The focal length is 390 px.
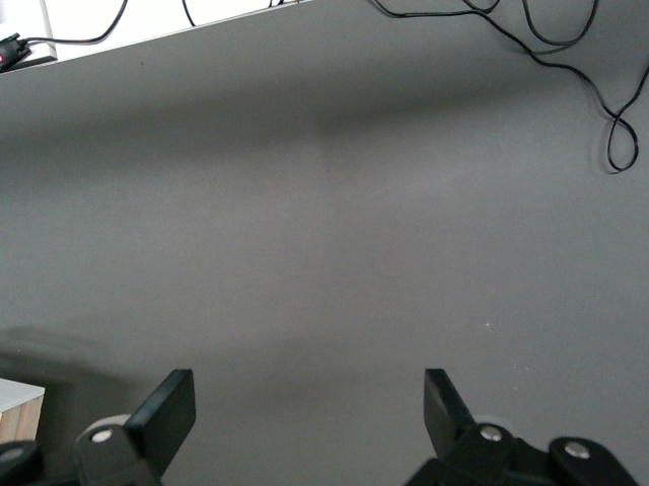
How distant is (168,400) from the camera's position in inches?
5.10

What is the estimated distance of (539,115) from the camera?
535 mm

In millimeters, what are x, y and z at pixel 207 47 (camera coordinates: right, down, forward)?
(-179, -296, 583)

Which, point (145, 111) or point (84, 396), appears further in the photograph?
point (84, 396)

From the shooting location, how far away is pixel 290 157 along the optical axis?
22.80 inches

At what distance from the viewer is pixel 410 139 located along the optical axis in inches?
21.94

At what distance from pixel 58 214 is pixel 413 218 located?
0.564m

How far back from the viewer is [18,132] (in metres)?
0.629

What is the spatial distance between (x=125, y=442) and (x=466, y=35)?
1.990 ft

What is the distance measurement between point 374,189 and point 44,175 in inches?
20.94

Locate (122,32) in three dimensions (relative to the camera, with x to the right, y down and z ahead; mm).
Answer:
(-320, -331, 606)

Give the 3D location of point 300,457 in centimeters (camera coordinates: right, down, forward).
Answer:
(-4.2, 33.5, 61.3)

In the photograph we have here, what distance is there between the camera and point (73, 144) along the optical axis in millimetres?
620

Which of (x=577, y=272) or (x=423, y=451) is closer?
(x=577, y=272)

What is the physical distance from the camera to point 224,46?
22.82 inches

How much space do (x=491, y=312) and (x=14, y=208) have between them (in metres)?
0.771

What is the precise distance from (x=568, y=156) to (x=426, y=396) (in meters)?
0.519

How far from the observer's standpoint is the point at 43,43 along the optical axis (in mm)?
624

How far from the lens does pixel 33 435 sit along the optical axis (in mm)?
557

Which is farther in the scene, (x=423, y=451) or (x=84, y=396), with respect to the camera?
(x=84, y=396)

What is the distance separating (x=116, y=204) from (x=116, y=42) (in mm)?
254
